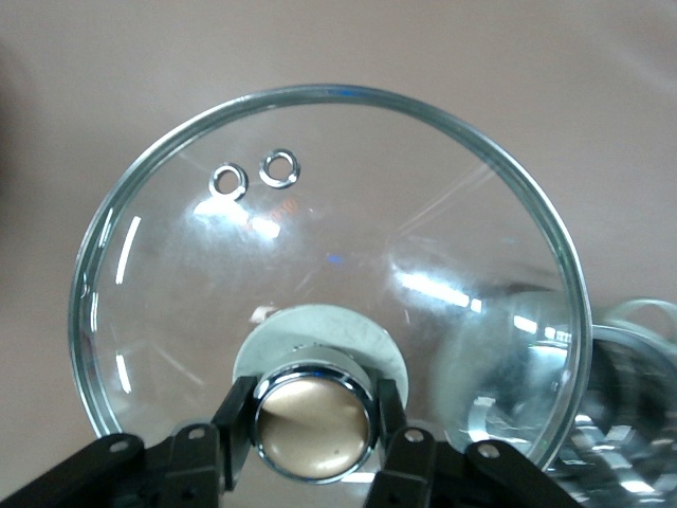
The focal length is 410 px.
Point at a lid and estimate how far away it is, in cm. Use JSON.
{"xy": [355, 200], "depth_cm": 19.7}
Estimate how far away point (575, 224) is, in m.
0.485
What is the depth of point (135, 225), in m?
0.196
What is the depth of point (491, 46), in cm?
46.3
